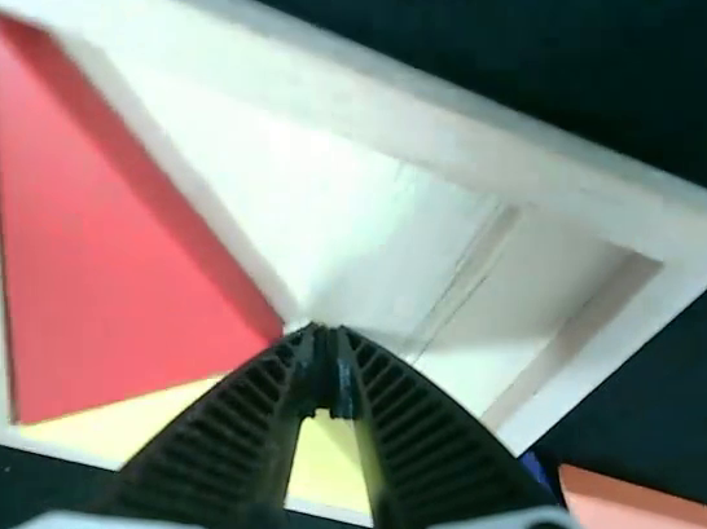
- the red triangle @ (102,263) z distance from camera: 10.3cm
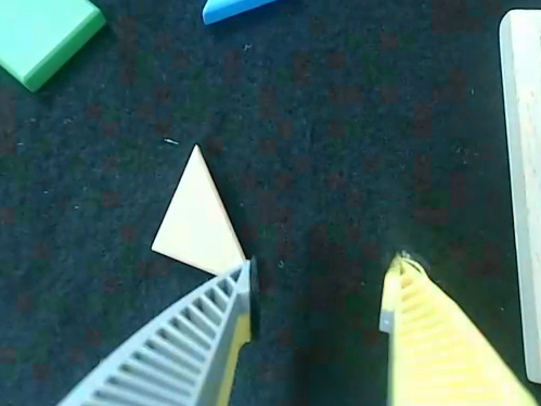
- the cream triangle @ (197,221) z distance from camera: 14.8cm
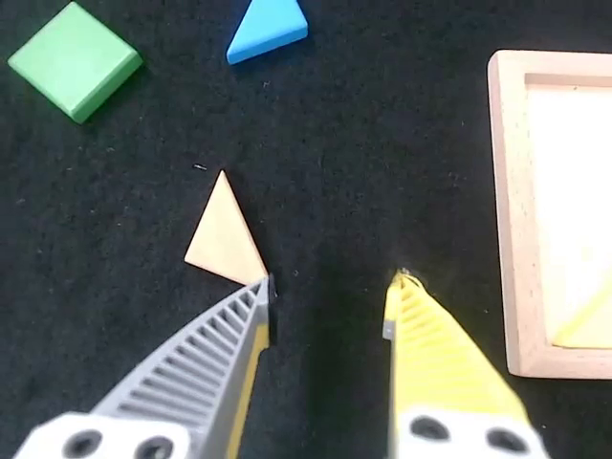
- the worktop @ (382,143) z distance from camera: 16.6cm
